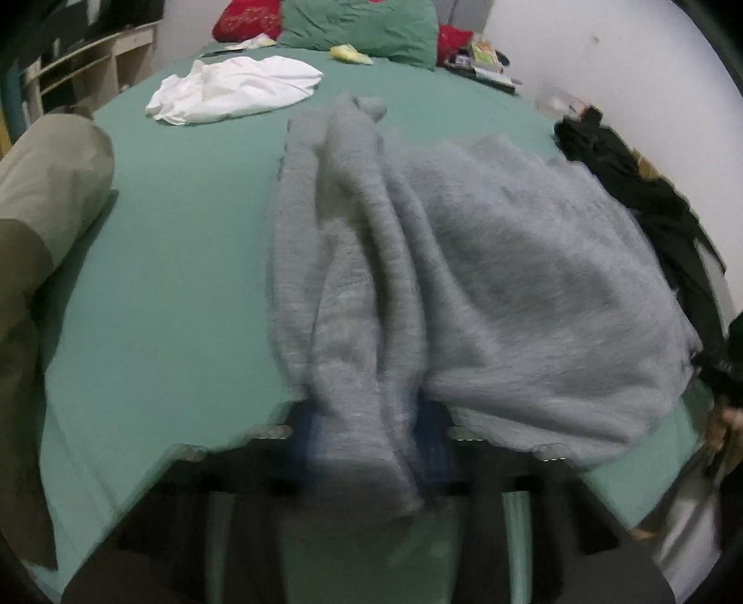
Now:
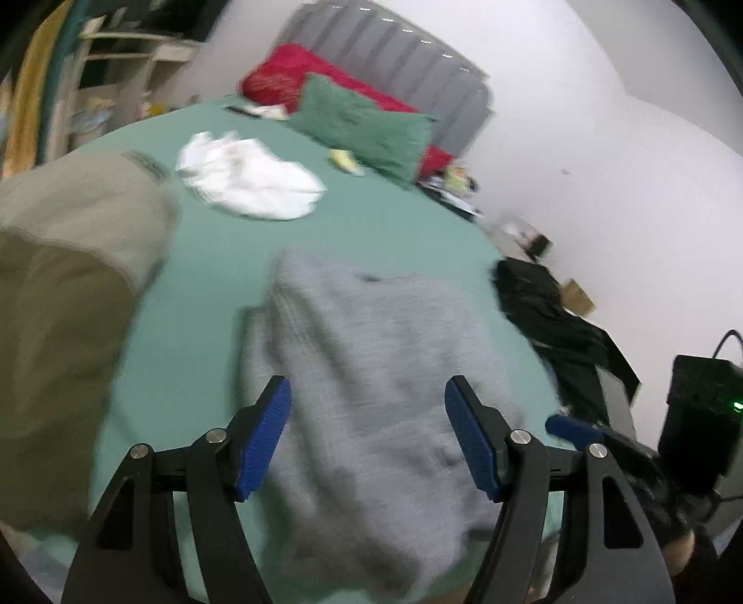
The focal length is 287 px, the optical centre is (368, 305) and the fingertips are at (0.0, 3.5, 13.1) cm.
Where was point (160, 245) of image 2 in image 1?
[103, 179]
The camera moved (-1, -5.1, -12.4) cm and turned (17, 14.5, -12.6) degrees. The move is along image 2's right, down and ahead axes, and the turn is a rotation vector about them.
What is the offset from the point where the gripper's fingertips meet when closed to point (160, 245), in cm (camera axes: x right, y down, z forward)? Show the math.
Same point in image 1: (103, 179)
Lens distortion: too large to triangulate
Depth ≈ 22.1 cm
Right of the camera ≈ -20.2 cm
Down from the camera ≈ -5.8 cm
Offset = (right, down, depth) − fingertips = (-20.2, -5.8, 22.1) − (0.0, 3.5, 13.1) = (-20.2, -9.3, 9.0) cm
Between the fingers? no
